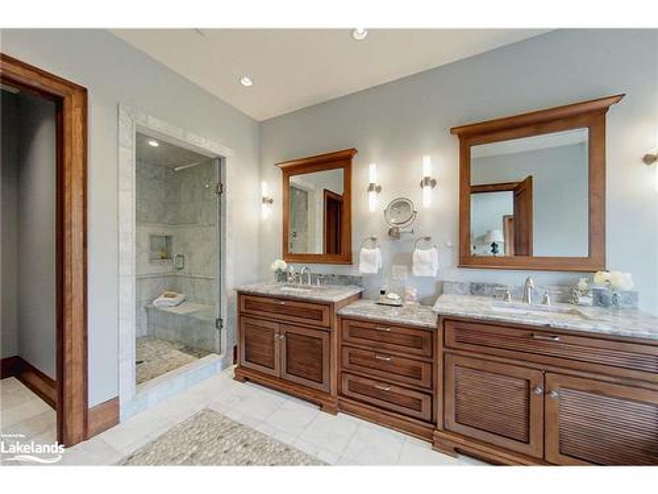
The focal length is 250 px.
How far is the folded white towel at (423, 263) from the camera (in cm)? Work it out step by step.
Edges: (426, 248), (426, 277)
True size ≈ 23.4 cm
Size in the image = 277 - 248 = 29 px
Depth = focal length · true size / size in the image = 250 · 23.4 / 29 = 201.7 cm
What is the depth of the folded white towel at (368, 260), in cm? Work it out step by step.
Edges: (369, 248), (369, 274)
True size ≈ 23.6 cm
Size in the image = 274 - 248 = 26 px
Depth = focal length · true size / size in the image = 250 · 23.6 / 26 = 226.9 cm
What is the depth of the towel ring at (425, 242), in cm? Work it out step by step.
Edges: (413, 247), (435, 244)
True size ≈ 19.7 cm
Size in the image = √((435 - 413)² + (247 - 244)²) = 22 px
Depth = focal length · true size / size in the image = 250 · 19.7 / 22 = 223.9 cm
